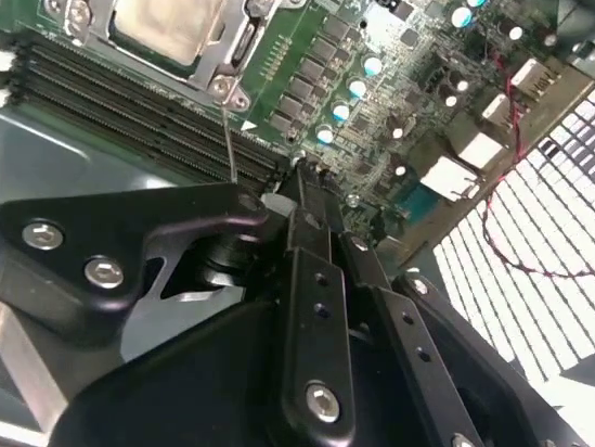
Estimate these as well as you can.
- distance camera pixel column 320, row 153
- Its depth is about 23.1 centimeters.
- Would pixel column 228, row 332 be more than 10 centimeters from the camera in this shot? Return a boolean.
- false
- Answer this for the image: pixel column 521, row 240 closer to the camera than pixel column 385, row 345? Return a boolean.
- false
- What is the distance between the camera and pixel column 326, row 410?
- I'd estimate 6.2 centimeters.
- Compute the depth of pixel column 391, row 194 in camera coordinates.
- Its depth is about 24.6 centimeters.
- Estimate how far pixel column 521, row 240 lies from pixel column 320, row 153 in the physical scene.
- Estimated: 10.5 centimeters.
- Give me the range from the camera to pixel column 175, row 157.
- That's 23.2 centimeters.
